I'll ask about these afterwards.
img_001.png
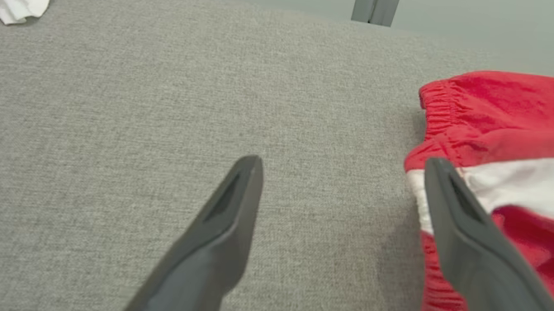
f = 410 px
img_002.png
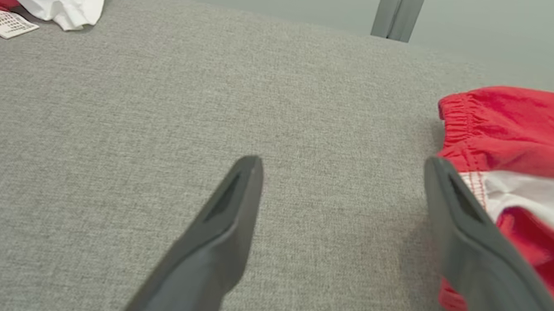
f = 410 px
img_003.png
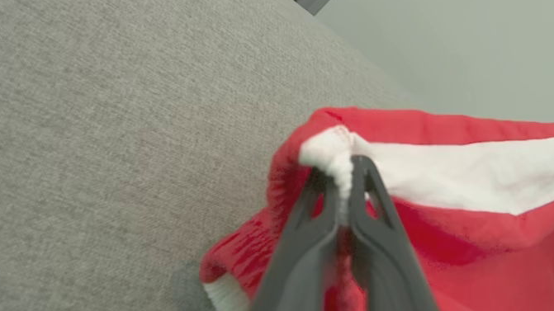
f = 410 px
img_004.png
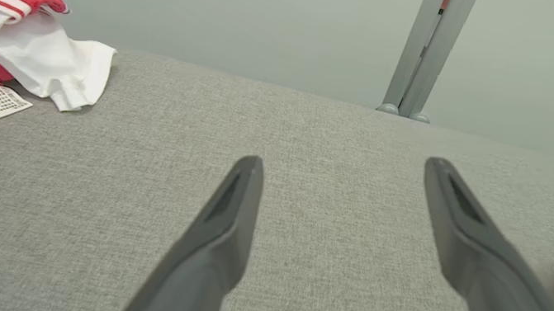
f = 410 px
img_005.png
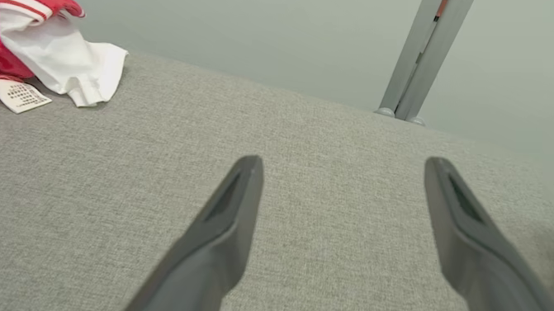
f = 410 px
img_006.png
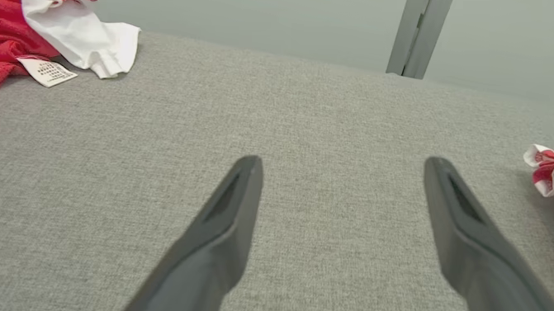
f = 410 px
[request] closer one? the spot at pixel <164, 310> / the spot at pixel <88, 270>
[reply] the spot at pixel <164, 310>
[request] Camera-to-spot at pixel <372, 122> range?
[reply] 32.4 cm
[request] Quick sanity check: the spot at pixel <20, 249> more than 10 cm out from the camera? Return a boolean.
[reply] true
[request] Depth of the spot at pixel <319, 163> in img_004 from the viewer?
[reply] 28.8 cm
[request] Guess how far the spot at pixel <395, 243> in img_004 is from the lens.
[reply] 23.8 cm
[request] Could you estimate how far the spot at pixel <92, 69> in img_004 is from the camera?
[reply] 31.7 cm
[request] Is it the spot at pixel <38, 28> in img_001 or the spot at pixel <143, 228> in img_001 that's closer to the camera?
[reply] the spot at pixel <143, 228> in img_001
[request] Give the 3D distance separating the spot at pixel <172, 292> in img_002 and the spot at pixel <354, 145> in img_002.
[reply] 19.5 cm
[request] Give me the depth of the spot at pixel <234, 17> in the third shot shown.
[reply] 24.8 cm
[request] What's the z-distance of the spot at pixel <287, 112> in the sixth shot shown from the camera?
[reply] 32.1 cm
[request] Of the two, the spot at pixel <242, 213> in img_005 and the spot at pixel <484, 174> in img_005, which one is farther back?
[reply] the spot at pixel <484, 174> in img_005
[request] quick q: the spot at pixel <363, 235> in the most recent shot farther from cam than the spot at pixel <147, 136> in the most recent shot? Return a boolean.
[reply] false
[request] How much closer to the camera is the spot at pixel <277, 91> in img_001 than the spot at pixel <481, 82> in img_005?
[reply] 41.0 cm
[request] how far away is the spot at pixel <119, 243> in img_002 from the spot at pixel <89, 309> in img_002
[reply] 2.9 cm
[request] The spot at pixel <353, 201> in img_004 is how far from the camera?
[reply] 26.1 cm
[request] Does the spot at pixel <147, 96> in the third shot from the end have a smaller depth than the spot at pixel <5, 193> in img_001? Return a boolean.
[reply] false
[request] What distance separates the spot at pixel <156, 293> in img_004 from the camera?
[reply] 6.9 cm
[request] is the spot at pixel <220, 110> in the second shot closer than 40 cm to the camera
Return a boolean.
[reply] true
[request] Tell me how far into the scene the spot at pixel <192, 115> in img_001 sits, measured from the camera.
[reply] 23.2 cm
